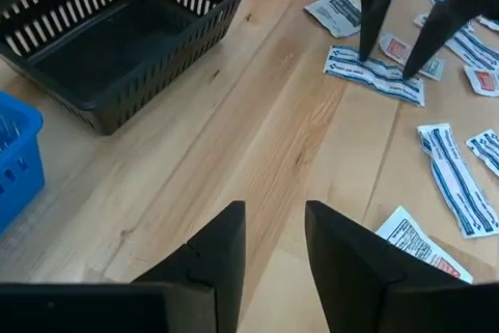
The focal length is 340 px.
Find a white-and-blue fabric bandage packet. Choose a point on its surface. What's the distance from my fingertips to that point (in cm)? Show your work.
Where the fingertips would meet: pixel (278, 218), depth ≈ 11.0 cm
White-and-blue fabric bandage packet: pixel (463, 193), depth ≈ 24.4 cm
Ahead = object depth − fingertip depth = 24.4 − 11.0 = 13.4 cm
Right of the fingertips ≈ 14.8 cm
Down from the fingertips ≈ 0.5 cm
Distance = √(ahead² + right² + down²) = √(13.4² + 14.8² + 0.5²) = 20.0 cm
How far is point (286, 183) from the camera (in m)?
0.225
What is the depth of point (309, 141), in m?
0.246
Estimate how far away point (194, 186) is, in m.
0.214
